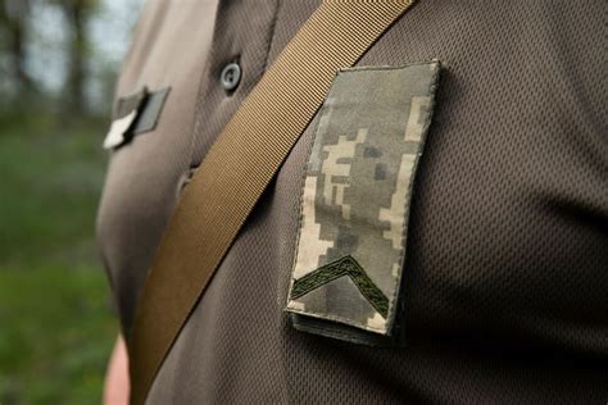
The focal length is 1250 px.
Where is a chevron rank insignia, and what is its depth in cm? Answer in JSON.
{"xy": [359, 201], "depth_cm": 47.4}
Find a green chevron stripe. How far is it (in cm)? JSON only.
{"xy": [339, 272], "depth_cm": 48.0}
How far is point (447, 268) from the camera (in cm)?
46.4
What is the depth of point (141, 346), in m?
0.609
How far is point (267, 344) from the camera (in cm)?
51.4
